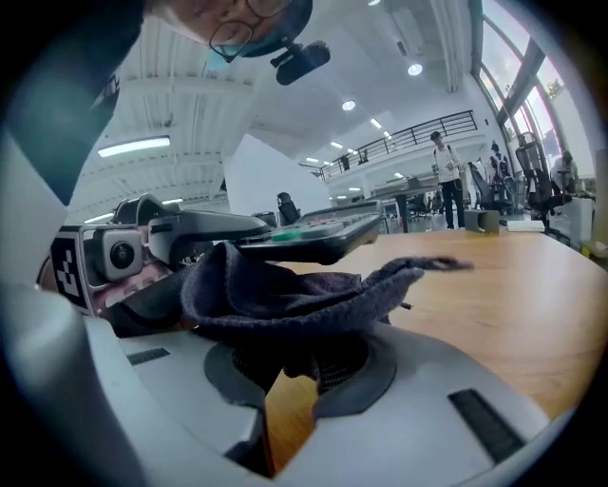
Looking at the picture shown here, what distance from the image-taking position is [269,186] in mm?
3459

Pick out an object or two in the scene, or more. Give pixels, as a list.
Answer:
- cloth (294,294)
- calculator (304,232)

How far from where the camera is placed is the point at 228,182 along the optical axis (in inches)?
105.83

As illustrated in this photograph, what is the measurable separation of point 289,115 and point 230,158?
12.782ft

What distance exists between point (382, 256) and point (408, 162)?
6.25m

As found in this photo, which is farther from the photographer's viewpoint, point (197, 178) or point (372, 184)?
point (372, 184)

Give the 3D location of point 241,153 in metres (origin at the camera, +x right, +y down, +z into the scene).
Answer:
(-1.517, -2.067, 2.982)

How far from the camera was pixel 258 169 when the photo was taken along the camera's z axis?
10.806ft

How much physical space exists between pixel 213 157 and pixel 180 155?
2.284 feet

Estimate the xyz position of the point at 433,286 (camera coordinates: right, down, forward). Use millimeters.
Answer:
(235, 86, 203)

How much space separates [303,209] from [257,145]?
2.27 metres

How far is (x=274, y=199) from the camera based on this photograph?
3.51 metres

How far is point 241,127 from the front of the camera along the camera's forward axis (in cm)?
183.1

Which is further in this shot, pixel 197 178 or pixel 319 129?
pixel 319 129

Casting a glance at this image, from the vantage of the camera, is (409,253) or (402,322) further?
(409,253)

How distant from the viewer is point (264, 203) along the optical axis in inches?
129.91

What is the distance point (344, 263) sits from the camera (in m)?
0.45

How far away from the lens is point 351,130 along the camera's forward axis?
5481 millimetres
